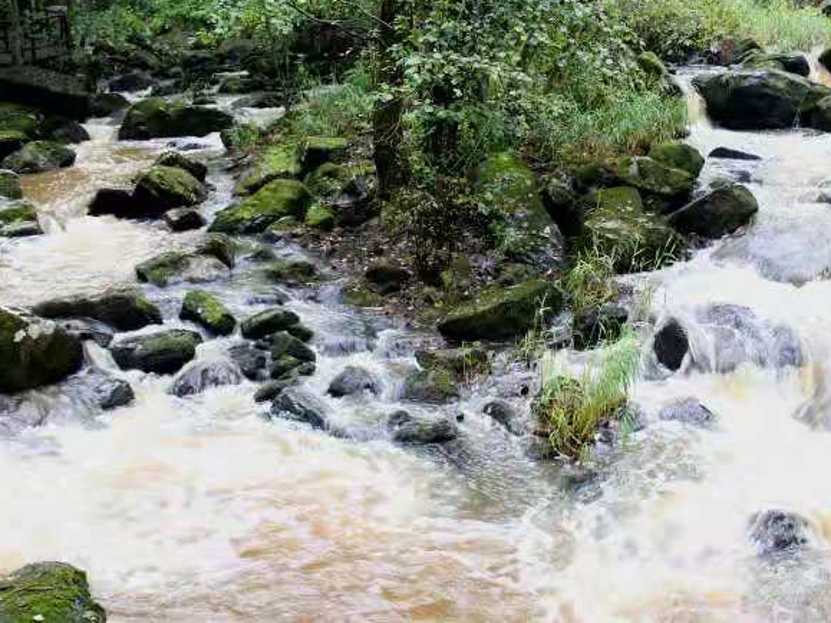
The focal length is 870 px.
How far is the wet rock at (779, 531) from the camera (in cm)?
560.9
